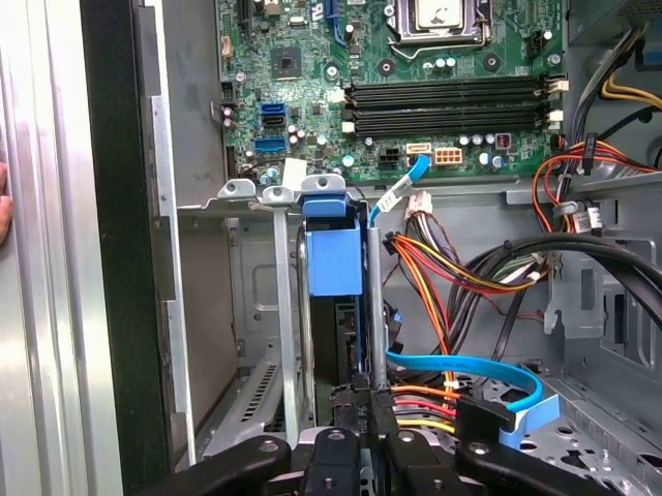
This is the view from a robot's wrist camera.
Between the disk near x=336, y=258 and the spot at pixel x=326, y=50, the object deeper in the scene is the spot at pixel x=326, y=50.
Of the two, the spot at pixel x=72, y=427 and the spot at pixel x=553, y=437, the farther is the spot at pixel x=72, y=427.
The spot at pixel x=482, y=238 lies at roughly 313 mm from the camera.
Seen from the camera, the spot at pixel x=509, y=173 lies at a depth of 299 mm.
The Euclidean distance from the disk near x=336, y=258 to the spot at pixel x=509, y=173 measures 195 mm.
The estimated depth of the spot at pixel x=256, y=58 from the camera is 297 mm.
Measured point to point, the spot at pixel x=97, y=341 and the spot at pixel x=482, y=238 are 321 mm apart.
